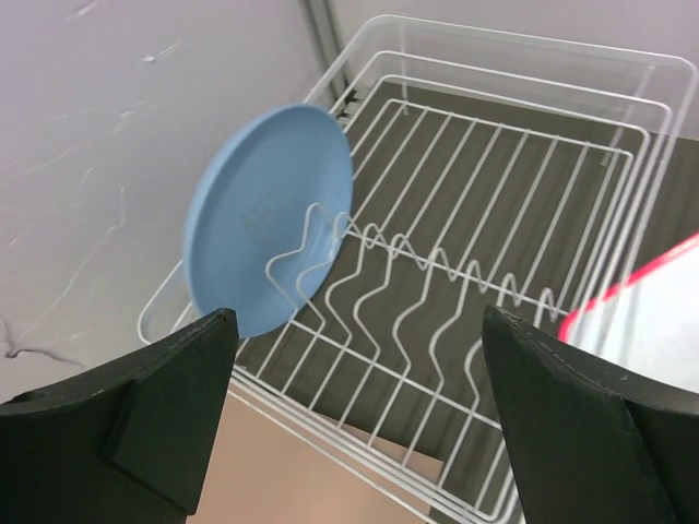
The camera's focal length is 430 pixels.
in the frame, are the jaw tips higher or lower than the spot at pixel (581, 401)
Higher.
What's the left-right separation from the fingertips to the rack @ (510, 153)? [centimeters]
Right by 16.5 cm.
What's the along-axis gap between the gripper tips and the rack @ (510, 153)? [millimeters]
Approximately 309 mm.
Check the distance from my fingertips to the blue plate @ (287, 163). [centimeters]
Approximately 23.8 cm.
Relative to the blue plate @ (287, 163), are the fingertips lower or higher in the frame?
Lower.
